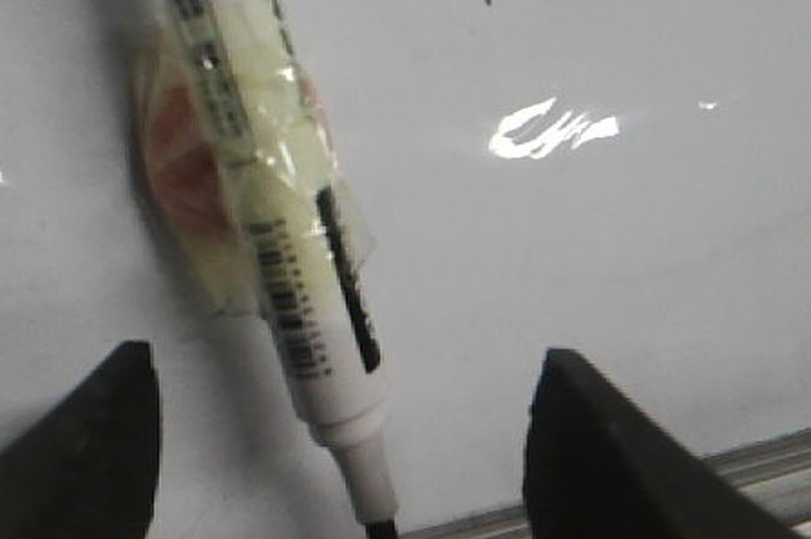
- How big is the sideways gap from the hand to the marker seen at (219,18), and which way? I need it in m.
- 0.017m left.
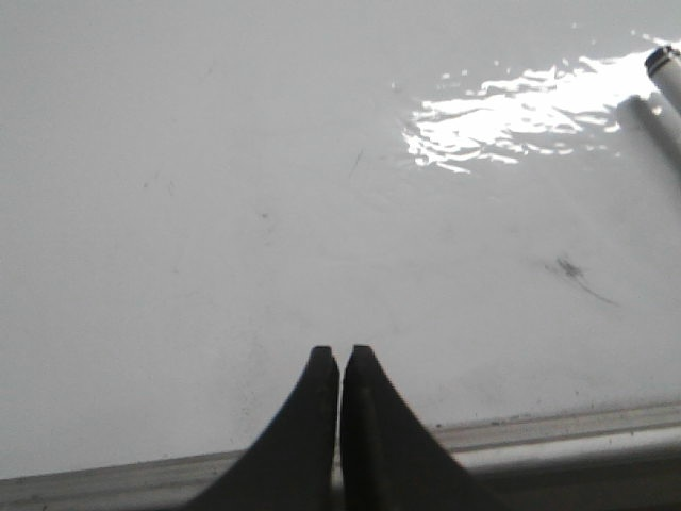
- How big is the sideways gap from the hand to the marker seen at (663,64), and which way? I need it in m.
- 0.147m right.
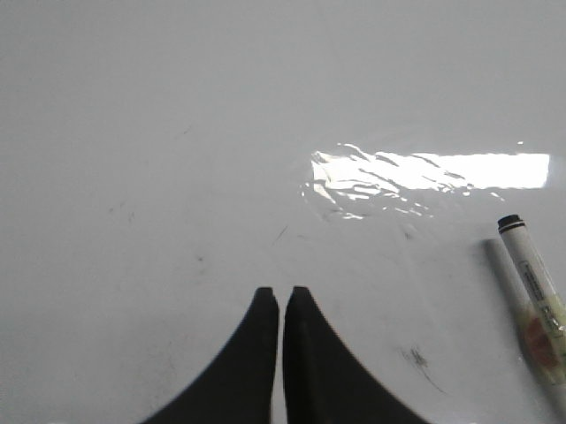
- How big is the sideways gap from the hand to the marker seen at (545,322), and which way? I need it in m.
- 0.153m right.
